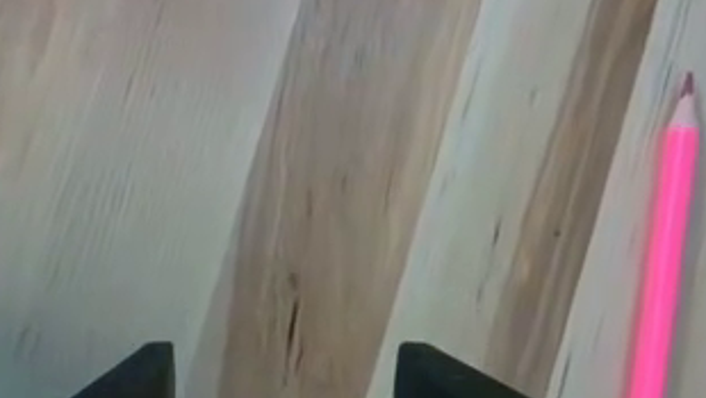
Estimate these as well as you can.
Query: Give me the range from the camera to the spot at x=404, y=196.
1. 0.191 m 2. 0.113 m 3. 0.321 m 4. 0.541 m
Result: 1. 0.191 m
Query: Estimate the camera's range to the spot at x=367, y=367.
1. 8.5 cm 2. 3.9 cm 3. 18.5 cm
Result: 3. 18.5 cm
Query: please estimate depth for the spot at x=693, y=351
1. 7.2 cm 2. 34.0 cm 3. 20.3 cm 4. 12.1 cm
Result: 3. 20.3 cm
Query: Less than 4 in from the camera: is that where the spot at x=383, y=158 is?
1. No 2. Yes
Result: 1. No
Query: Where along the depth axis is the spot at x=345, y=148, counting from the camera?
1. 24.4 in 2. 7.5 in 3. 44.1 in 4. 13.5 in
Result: 2. 7.5 in
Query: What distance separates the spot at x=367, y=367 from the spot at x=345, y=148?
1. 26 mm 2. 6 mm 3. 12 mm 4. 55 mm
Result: 4. 55 mm
